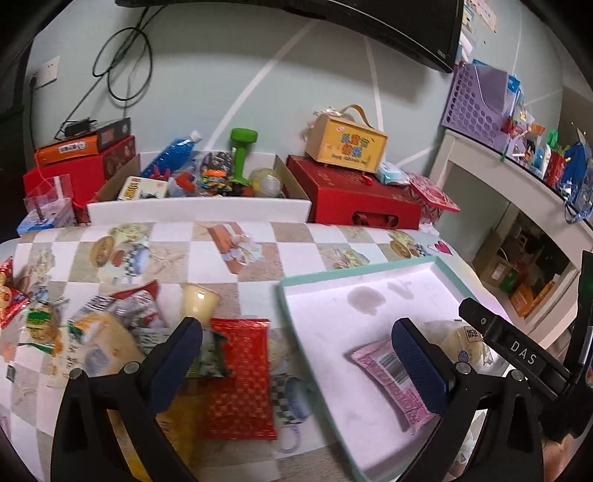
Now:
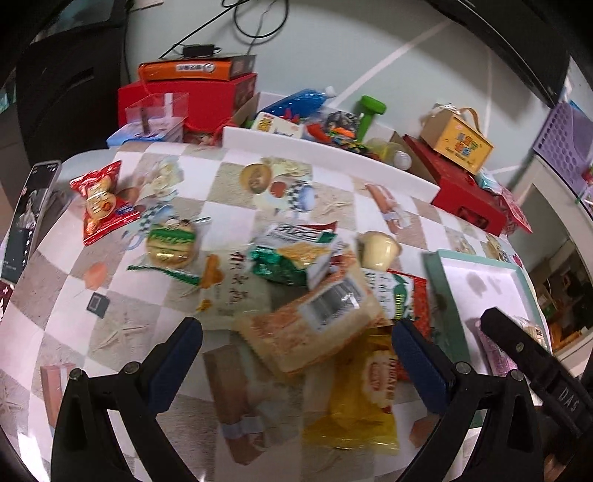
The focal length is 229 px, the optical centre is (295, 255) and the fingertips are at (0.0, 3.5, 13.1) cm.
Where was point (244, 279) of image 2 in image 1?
[75, 348]
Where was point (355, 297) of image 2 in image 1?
[100, 361]
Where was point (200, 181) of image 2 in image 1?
[64, 264]
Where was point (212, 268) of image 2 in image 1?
[57, 341]
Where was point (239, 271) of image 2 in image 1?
[73, 342]
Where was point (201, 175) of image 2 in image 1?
[65, 258]
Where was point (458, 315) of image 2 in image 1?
[305, 354]
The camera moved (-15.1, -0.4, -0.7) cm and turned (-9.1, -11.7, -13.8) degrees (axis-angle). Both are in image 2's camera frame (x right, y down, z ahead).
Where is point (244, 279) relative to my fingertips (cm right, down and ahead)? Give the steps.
In image 1: (75, 348)
Lens distortion: too large to triangulate
Depth ≈ 18.2 cm
Right of the camera = (x - centre x) * depth / focal length = (244 - 295) * 18.2 / 229 = -4.1 cm
Down from the camera = (y - centre y) * depth / focal length = (279 - 255) * 18.2 / 229 = 1.9 cm
From the fingertips = (right, down, depth) - fingertips = (-4.1, 1.9, 18.2) - (0.0, 3.5, 13.1) = (-4.1, -1.6, 5.1) cm
Between the fingers? no
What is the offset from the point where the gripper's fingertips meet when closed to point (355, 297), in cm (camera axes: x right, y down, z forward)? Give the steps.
In image 1: (100, 361)
Lens distortion: too large to triangulate
Depth ≈ 13.6 cm
Right of the camera ≈ 3.7 cm
Down from the camera ≈ 2.6 cm
From the fingertips = (right, down, depth) - fingertips = (3.7, 2.6, 13.6) - (0.0, 3.5, 13.1) = (3.7, -0.9, 0.5) cm
Between the fingers? maybe
